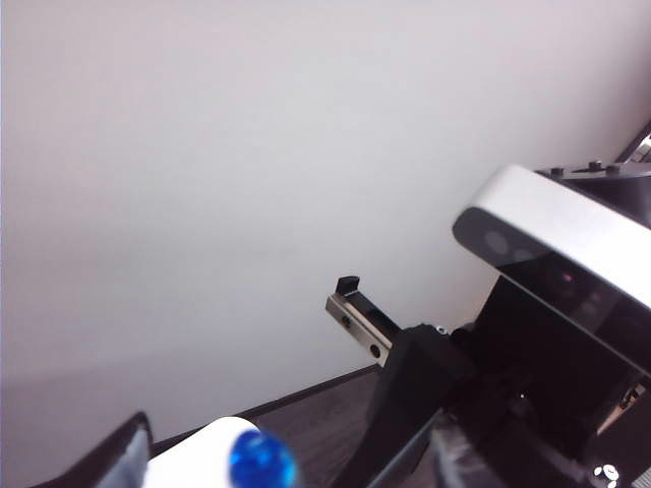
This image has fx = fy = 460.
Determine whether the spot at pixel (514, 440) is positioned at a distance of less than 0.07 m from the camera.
No
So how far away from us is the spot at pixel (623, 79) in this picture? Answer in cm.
150.8 cm
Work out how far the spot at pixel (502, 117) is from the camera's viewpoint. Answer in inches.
46.8 in
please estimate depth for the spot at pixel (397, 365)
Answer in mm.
168 mm
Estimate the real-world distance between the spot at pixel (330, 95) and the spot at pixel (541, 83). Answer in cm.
69.5 cm
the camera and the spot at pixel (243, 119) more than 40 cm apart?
Yes
